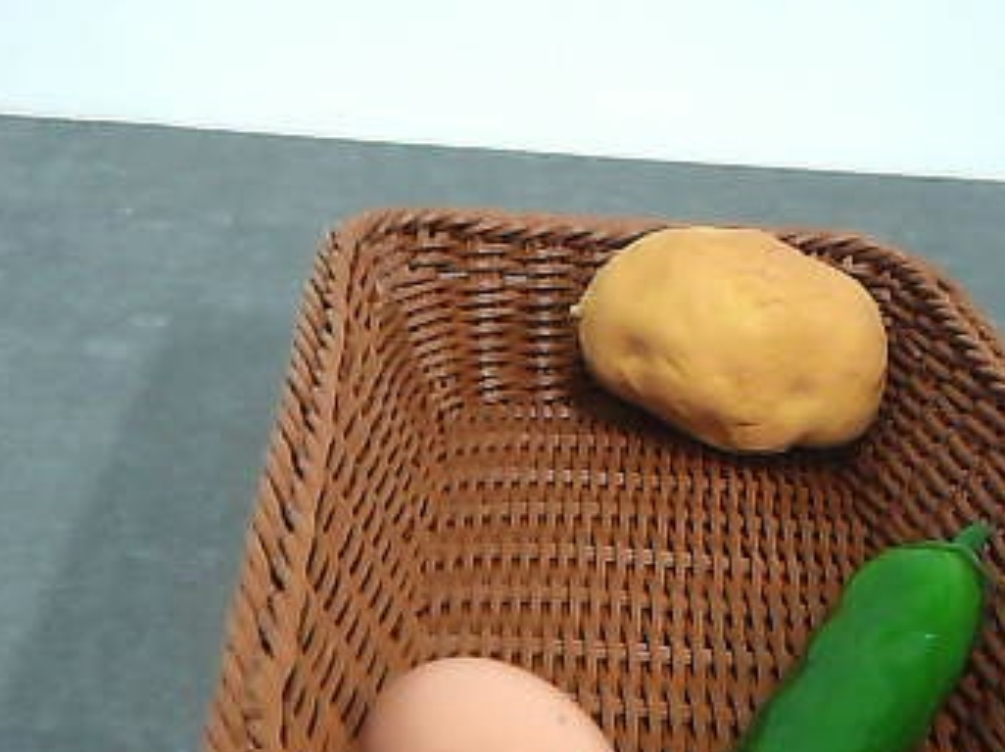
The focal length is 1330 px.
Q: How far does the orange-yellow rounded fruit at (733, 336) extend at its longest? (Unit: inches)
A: 3.6
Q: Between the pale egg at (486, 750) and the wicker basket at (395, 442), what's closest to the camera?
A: pale egg
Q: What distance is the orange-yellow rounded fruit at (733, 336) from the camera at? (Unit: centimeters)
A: 37.7
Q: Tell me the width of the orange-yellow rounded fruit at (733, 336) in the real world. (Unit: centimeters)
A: 6.4
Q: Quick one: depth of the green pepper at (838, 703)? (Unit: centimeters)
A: 27.3
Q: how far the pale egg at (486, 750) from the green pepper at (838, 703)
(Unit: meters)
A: 0.080
